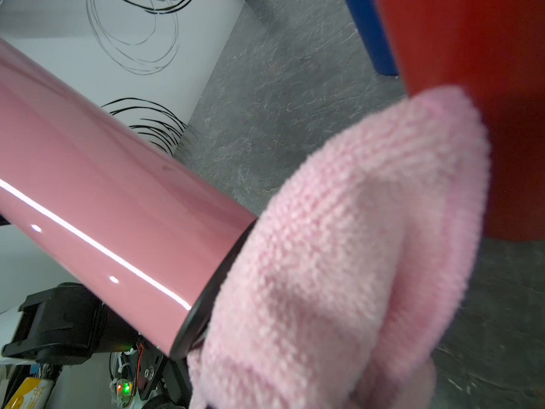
depth check: the cloth @ column 348, row 248 beyond pixel column 19, row 24? (Y/N)
Answer:
N
From where this photo was taken, how far away is pixel column 53, row 207? No need to be exact. Answer in a sentence.
Answer:
It's about 0.08 meters away.
Camera-to-pixel column 377, row 89 range? No need to be exact. Tell me briefly.
Answer:
Maybe 0.24 meters.
